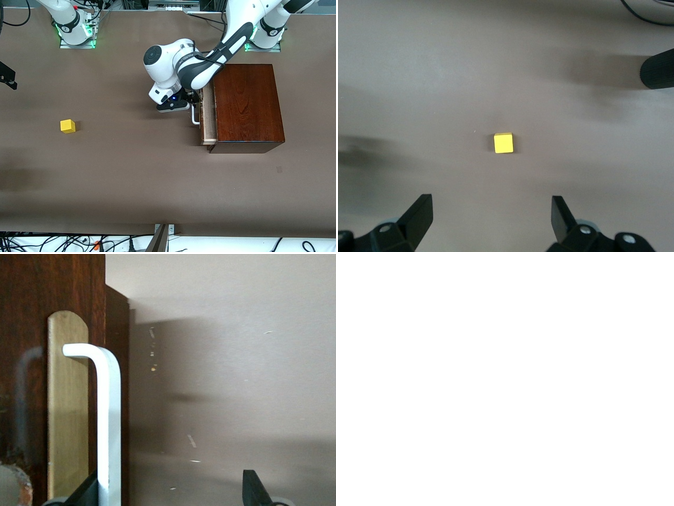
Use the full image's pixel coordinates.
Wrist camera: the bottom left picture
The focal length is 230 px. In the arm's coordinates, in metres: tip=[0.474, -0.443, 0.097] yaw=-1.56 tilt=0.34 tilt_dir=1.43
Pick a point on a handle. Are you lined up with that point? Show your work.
Handle: pixel (109, 433)
Where the gripper would land: (212, 438)
Error right in the picture ≈ -0.024 m
Error up in the picture ≈ 0.038 m
Picture right, in the arm's axes = (cos(yaw), sin(yaw)) = (cos(-1.56), sin(-1.56)) = (0.011, -1.000)
Picture up, in the arm's axes = (-sin(yaw), cos(yaw)) = (1.000, 0.011)
Move = error right × picture right + error up × picture up = -0.024 × (0.011, -1.000) + 0.038 × (1.000, 0.011) = (0.038, 0.024) m
Goal = tip + move = (0.474, -0.443) + (0.038, 0.024) = (0.512, -0.419) m
Distance to move = √(0.038² + 0.024²) = 0.045 m
Lined up (within 0.02 m)? 0.045 ≥ 0.02, so no
